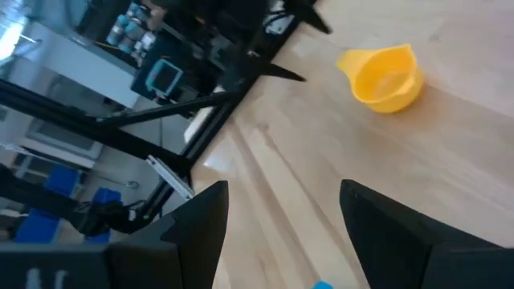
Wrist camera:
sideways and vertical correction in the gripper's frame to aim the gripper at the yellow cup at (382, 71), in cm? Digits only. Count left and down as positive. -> [-14.1, -3.0]
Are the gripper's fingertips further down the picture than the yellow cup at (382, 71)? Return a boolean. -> True
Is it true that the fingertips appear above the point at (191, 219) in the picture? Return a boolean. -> True
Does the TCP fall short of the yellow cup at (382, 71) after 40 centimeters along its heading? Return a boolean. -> False
